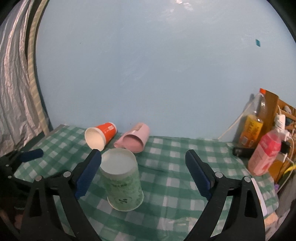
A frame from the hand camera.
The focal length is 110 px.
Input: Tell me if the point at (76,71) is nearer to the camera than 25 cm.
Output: Nope
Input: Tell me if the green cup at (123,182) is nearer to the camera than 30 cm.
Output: Yep
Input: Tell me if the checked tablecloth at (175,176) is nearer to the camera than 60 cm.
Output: Yep
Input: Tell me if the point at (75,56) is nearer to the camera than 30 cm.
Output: Nope
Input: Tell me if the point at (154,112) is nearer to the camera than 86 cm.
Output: Yep
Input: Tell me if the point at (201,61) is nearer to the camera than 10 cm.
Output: Nope
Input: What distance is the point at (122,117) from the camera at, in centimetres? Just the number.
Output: 45.1
